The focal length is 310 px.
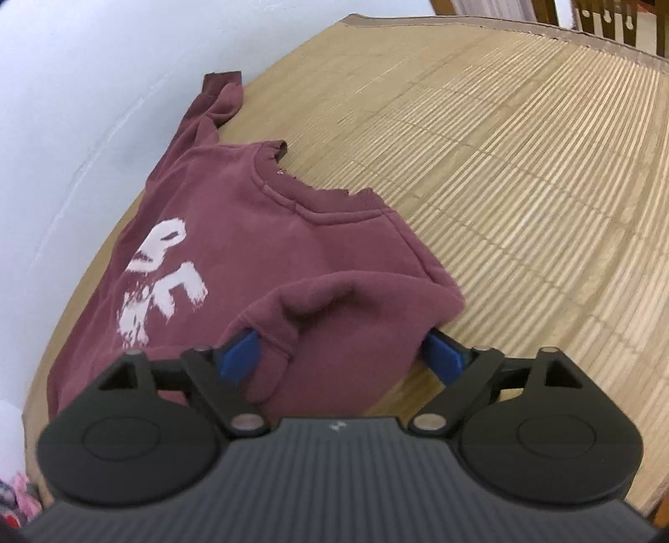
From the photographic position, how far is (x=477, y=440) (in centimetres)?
5.2

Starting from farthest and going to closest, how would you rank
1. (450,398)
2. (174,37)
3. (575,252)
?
(174,37), (575,252), (450,398)

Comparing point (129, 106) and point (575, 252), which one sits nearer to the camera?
point (575, 252)

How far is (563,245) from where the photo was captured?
134 mm

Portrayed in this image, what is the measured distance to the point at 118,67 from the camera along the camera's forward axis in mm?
384

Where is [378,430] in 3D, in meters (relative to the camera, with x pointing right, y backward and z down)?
(0.007, -0.058, 0.030)

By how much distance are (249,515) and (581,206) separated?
0.197 meters

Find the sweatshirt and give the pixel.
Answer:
(250, 233)

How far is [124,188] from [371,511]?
0.709 m

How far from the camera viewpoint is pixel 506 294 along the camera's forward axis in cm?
14.1

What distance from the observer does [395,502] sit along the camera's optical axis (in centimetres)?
4.0

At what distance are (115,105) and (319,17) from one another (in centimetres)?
48.2

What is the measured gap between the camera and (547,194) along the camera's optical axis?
0.498 ft

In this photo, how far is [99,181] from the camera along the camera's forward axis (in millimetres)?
485

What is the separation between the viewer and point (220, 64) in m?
0.495

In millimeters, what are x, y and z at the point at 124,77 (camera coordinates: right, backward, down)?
(-430, -405, -404)

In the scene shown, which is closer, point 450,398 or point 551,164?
point 450,398

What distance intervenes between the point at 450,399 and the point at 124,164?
697 mm
